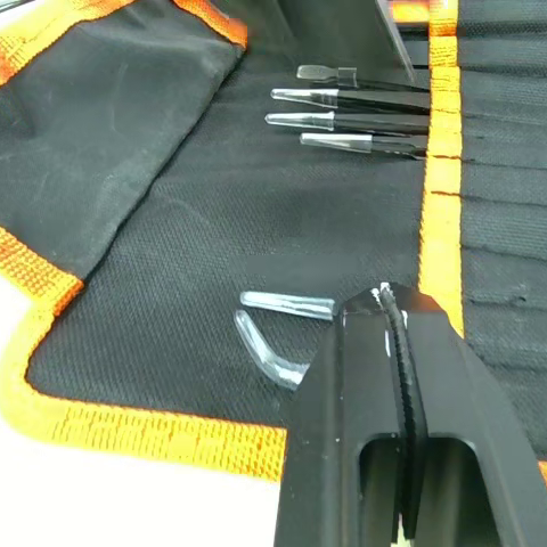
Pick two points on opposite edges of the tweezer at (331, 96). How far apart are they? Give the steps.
True size ~ 5.9 cm
Endpoints: (271, 93), (429, 103)
Apparent size = sqrt((429 - 271)**2 + (103 - 93)**2) = 158 px
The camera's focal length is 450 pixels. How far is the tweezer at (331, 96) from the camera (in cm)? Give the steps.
Distance from the camera = focal length * true size / apparent size = 450 * 5.9 / 158 = 16.8 cm
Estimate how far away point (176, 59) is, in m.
0.17
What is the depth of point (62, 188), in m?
0.13
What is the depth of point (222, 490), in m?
0.08
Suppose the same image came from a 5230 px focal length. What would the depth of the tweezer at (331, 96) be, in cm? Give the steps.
Distance from the camera = focal length * true size / apparent size = 5230 * 5.9 / 158 = 195.3 cm
